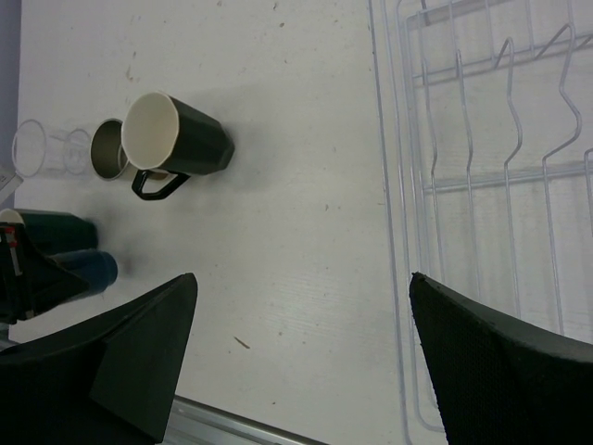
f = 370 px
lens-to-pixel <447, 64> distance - 36 centimetres
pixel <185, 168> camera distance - 41 centimetres
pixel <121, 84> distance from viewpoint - 56 centimetres
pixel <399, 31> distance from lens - 38 centimetres
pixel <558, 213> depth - 32 centimetres
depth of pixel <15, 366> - 6 centimetres
